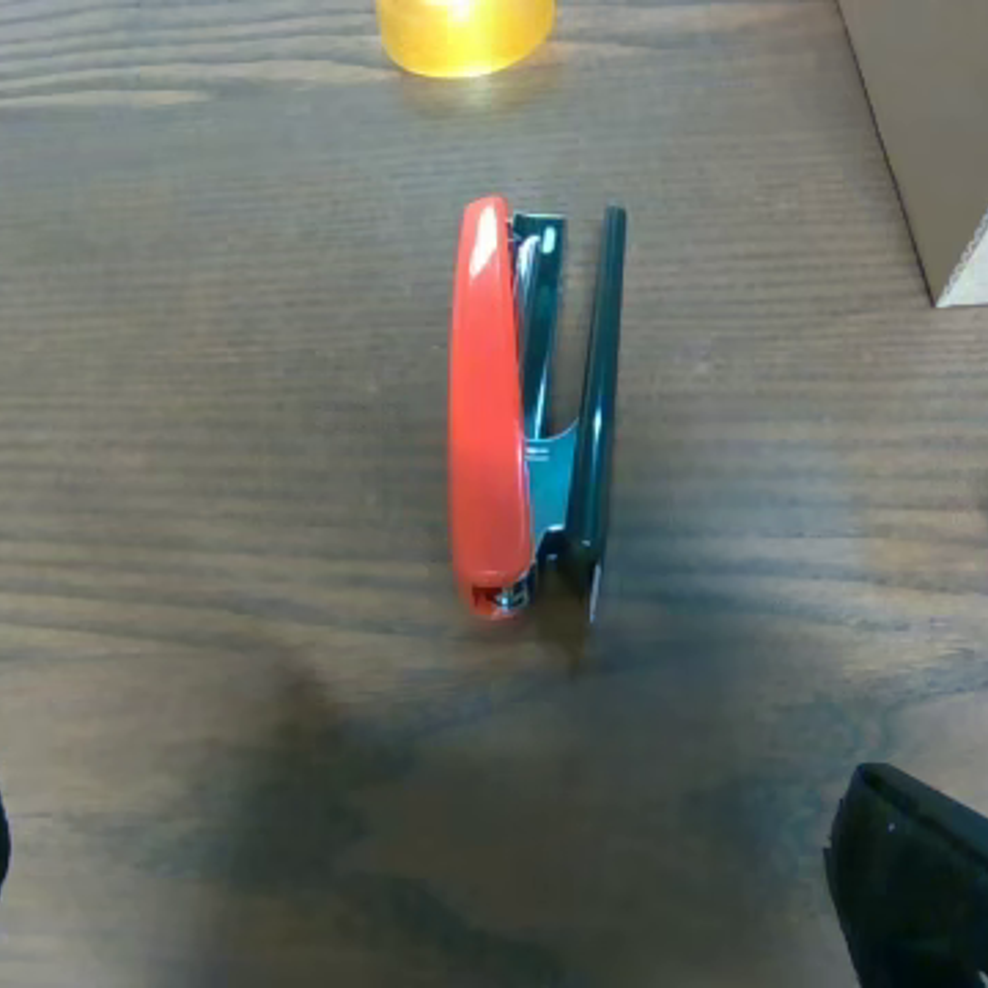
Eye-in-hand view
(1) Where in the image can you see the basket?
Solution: I can't find the basket in this picture.
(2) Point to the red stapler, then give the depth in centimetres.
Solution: column 517, row 413, 18cm
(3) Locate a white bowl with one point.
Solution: I don't see the white bowl anywhere in the frame.
